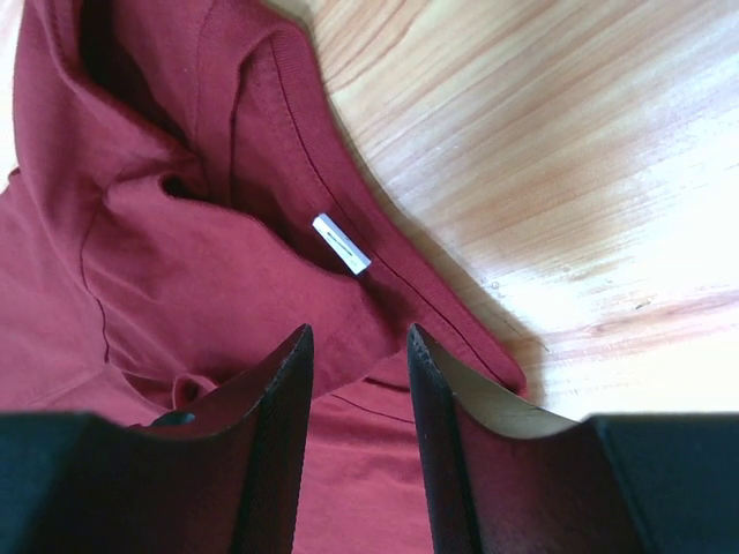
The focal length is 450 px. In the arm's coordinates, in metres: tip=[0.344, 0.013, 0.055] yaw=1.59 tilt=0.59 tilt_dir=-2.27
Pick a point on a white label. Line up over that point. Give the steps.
White label: pixel (343, 242)
Where the gripper would land: (399, 291)
Error right in the image ≈ -0.019 m
Error up in the image ≈ 0.021 m
Image right, in the arm's axes = (cos(yaw), sin(yaw)) = (cos(1.59), sin(1.59)) = (-0.019, 1.000)
Image up, in the arm's axes = (-sin(yaw), cos(yaw)) = (-1.000, -0.019)
Move = error right · image right + error up · image up = -0.019 · (-0.019, 1.000) + 0.021 · (-1.000, -0.019) = (-0.021, -0.019) m
Goal = tip + move = (0.344, 0.013) + (-0.021, -0.019) = (0.323, -0.006) m
Distance to move = √((-0.021)² + (-0.019)²) = 0.028 m
Lined up already (within 0.02 m)? 0.028 ≥ 0.02, so no
